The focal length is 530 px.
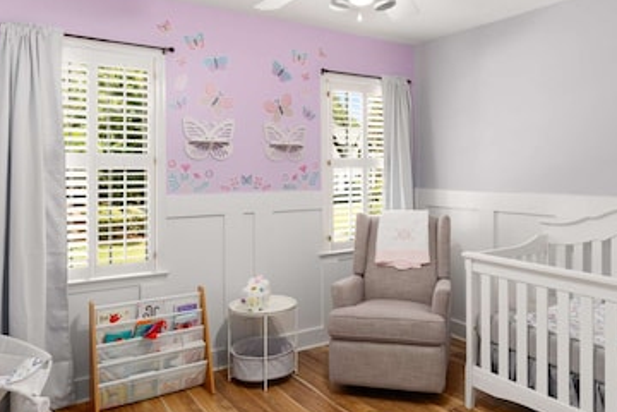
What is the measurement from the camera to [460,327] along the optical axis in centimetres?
405

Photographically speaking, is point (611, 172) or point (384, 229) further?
point (384, 229)

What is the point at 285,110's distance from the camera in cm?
373

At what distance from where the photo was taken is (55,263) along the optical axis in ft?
9.83

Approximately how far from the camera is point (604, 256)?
2961 millimetres

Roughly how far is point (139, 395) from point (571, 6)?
3.40 m

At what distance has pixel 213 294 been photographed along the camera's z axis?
140 inches

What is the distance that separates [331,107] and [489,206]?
53.6 inches

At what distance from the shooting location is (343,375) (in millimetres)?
3135

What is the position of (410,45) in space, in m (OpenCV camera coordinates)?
(0.86, -1.34, 4.32)

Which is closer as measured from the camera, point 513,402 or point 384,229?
point 513,402

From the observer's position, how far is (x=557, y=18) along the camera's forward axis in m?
3.16

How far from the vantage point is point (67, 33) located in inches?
119

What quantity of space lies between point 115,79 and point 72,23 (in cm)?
37

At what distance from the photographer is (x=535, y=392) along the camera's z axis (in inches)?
101

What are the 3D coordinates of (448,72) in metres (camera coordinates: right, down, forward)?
(1.09, -1.04, 4.02)

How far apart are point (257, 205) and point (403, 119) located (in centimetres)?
139

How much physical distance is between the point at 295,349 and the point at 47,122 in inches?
77.1

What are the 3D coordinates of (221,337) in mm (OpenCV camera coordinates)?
(-550, 846, 3621)

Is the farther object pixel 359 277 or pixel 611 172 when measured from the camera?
pixel 359 277

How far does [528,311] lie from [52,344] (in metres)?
2.52
